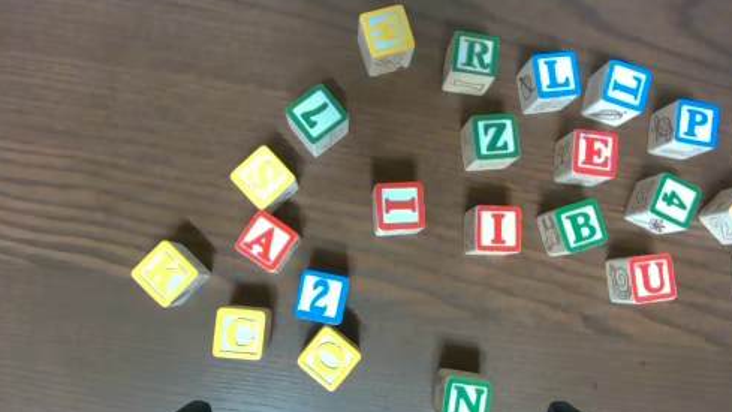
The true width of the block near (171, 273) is 3.5 centimeters.
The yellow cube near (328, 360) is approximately 3.0 centimeters in width.
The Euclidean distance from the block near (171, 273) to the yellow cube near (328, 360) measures 11.0 centimeters.
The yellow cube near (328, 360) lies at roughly 30.2 centimeters from the camera.
